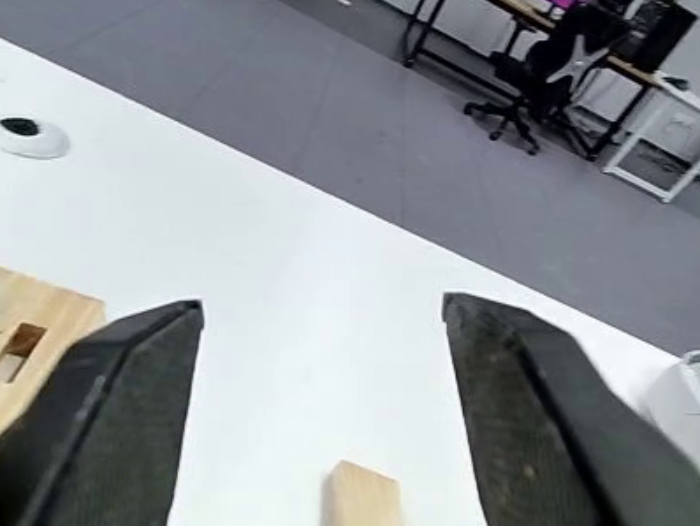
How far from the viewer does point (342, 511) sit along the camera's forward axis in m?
0.26

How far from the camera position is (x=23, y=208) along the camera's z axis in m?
0.34

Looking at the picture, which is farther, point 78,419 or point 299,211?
point 299,211

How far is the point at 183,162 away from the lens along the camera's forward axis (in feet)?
1.45

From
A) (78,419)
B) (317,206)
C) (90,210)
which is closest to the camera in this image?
(78,419)

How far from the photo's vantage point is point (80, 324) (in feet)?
0.82

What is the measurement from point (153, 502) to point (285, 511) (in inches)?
8.16

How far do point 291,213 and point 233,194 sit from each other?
5.1cm

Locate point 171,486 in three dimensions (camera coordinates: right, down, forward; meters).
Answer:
(-0.029, 0.036, 0.085)

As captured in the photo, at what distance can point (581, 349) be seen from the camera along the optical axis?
0.07m

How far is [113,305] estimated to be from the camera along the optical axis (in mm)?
315

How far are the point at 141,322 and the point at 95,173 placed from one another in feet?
1.15

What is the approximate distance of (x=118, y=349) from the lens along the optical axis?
0.07 meters

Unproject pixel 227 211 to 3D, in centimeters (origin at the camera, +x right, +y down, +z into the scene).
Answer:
(-9.7, -4.0, 41.9)

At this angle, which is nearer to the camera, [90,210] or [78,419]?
[78,419]

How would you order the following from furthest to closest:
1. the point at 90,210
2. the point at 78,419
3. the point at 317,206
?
1. the point at 317,206
2. the point at 90,210
3. the point at 78,419

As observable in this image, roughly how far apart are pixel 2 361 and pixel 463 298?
20.2 cm

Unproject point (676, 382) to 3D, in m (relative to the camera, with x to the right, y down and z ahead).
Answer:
(0.276, 0.101, 0.461)

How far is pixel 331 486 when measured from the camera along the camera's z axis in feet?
0.93

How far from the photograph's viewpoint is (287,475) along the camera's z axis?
0.916ft

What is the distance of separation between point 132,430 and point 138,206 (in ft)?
1.12
